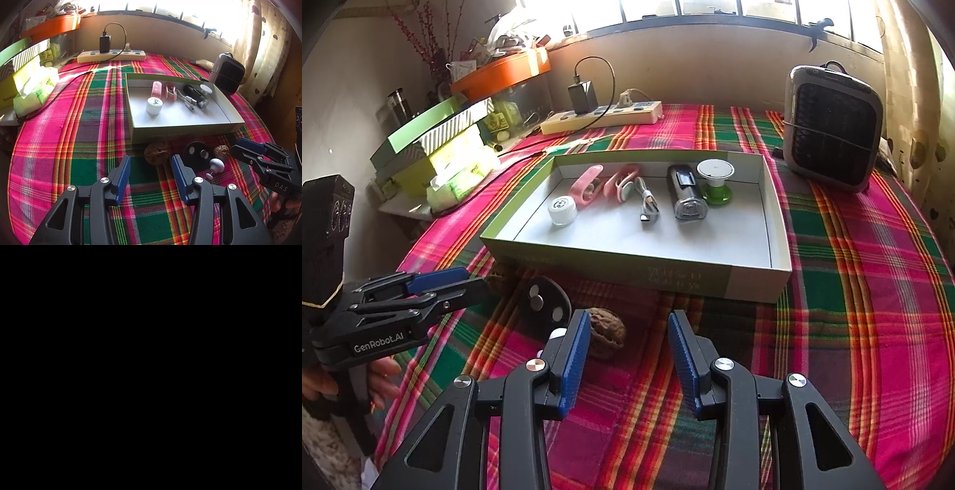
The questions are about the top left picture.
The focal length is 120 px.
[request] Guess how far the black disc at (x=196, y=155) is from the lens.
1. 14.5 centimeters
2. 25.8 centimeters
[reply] 1. 14.5 centimeters
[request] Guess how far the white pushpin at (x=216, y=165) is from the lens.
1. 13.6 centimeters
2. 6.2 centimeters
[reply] 1. 13.6 centimeters
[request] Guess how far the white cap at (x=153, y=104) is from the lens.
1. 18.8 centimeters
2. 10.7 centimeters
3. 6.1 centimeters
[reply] 1. 18.8 centimeters
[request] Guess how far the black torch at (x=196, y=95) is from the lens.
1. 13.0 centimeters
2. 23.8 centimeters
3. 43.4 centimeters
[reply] 2. 23.8 centimeters
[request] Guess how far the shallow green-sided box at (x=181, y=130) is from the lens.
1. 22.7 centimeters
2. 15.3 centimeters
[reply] 2. 15.3 centimeters
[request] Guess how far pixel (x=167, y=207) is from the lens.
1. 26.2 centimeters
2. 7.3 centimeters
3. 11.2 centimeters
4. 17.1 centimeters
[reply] 3. 11.2 centimeters
